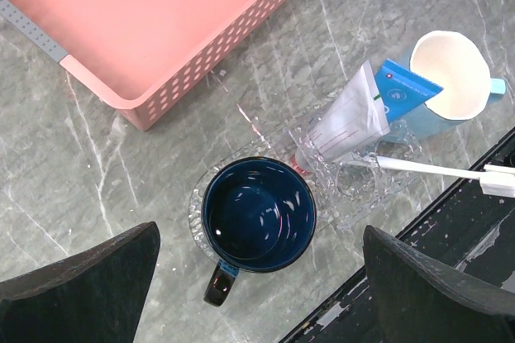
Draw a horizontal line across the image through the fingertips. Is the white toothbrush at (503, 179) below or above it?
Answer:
above
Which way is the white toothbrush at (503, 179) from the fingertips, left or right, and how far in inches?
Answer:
right by 6.9 inches
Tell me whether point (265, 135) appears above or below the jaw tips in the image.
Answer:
above
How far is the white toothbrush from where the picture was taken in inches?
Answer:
10.3 inches
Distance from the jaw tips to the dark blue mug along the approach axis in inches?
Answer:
4.9 inches
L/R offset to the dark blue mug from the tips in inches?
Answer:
left by 0.4 inches
